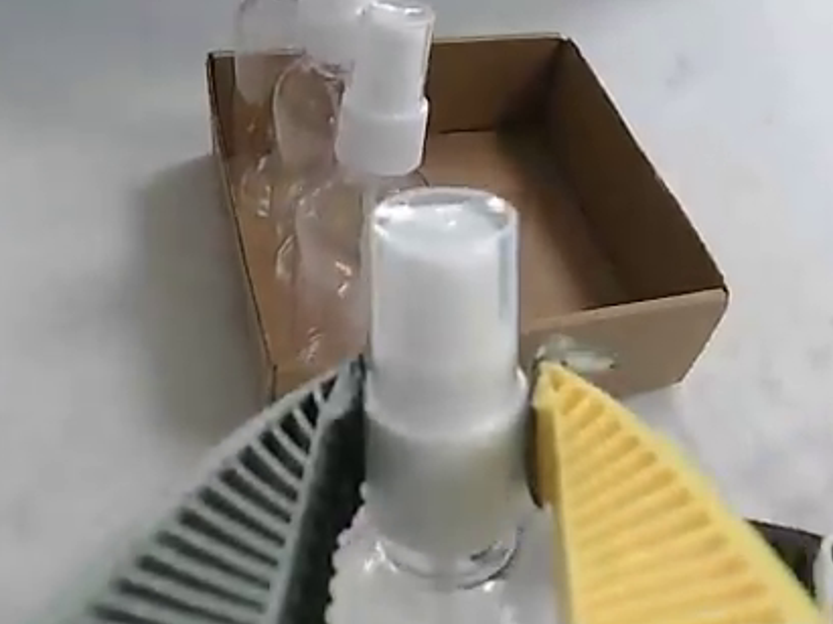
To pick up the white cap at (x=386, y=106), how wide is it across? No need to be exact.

2 centimetres

